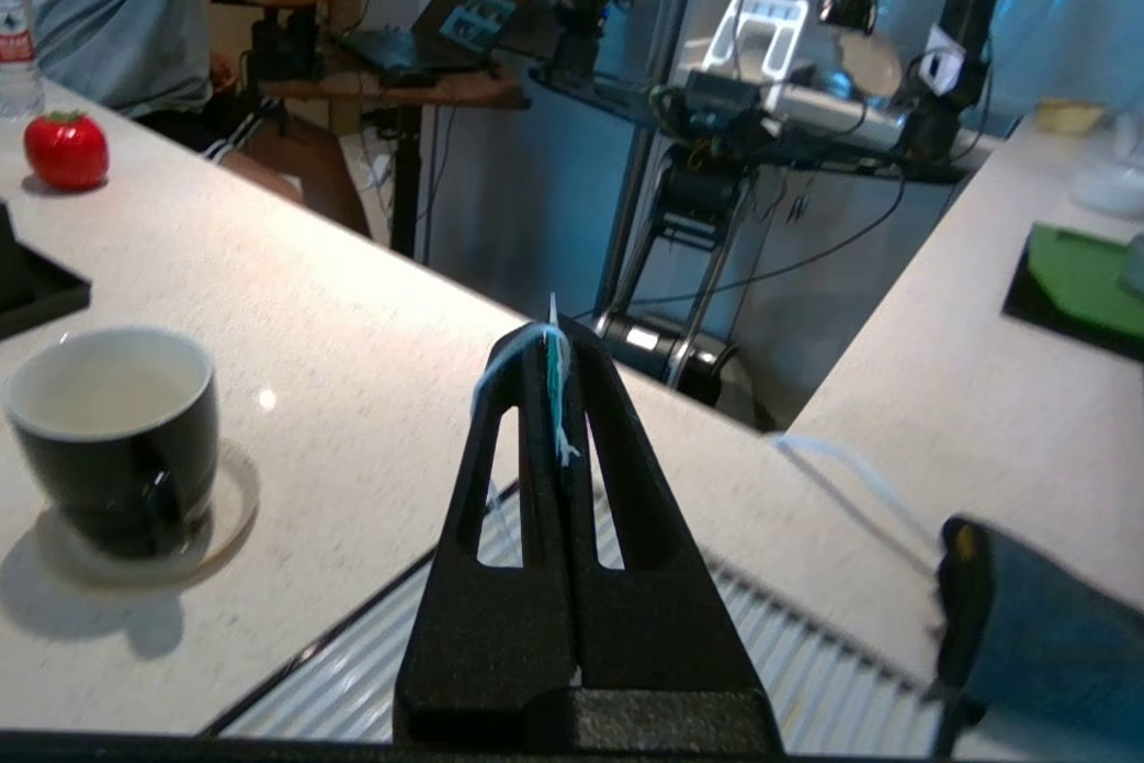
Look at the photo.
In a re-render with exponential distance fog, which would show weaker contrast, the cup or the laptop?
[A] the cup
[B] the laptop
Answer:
[B] the laptop
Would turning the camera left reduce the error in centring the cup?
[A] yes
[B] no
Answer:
[A] yes
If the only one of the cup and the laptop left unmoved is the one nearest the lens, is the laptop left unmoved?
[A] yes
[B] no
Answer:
[B] no
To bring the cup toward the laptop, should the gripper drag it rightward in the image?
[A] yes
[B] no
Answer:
[A] yes
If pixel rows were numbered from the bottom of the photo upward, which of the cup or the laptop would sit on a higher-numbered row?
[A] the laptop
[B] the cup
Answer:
[A] the laptop
